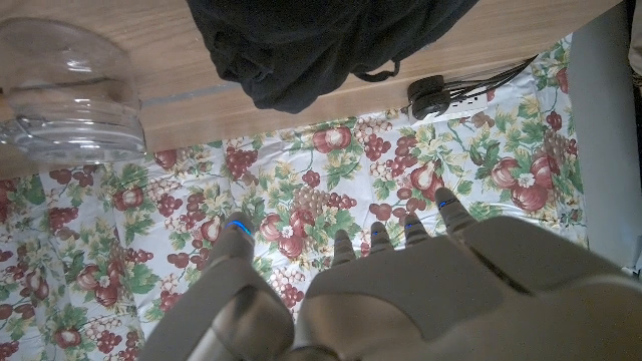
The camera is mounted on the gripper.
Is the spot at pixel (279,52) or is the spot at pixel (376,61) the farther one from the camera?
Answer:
the spot at pixel (376,61)
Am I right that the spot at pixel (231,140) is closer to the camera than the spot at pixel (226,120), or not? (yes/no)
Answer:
no
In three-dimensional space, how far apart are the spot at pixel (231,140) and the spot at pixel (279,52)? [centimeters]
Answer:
46.8 cm
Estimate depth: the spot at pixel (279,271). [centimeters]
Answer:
59.1 cm
